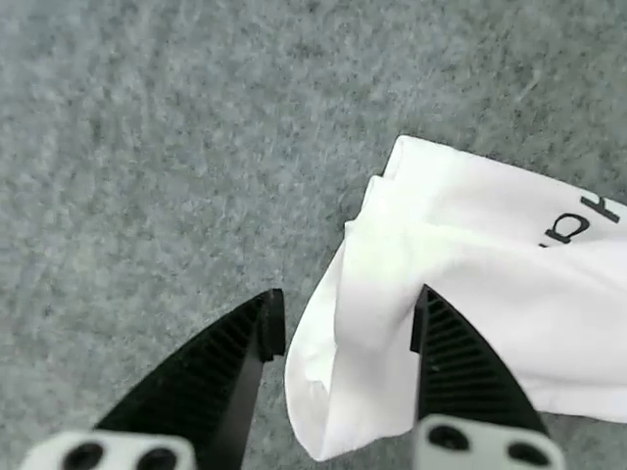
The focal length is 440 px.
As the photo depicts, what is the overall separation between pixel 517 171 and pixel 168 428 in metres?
0.133

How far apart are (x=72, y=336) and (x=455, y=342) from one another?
0.450 ft

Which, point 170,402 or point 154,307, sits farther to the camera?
point 154,307

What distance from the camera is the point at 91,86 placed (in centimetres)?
14.6

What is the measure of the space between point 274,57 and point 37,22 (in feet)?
0.246

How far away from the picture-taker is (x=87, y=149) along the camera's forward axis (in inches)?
5.93

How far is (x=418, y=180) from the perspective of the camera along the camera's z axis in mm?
151

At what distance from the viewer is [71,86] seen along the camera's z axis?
0.146 m

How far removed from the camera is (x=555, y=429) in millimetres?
189

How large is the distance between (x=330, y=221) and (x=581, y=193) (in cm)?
8.7

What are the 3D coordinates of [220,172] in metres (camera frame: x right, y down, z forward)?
(-0.028, -0.020, 0.155)

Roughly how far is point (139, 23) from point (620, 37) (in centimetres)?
16.4

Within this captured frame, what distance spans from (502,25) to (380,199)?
0.071 m

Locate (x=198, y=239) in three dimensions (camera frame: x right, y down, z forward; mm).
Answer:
(-37, 3, 161)

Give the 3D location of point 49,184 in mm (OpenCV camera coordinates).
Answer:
(-86, -15, 153)

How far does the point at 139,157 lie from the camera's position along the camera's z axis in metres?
0.152

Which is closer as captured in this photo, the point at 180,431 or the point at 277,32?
the point at 180,431

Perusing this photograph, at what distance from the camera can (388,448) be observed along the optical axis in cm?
18.6

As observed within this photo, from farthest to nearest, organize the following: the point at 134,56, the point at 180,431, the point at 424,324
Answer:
the point at 134,56, the point at 424,324, the point at 180,431

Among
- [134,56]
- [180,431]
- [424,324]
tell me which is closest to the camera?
[180,431]

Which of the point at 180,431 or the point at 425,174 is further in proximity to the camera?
the point at 425,174

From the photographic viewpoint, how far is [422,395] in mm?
86

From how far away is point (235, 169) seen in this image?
155 millimetres
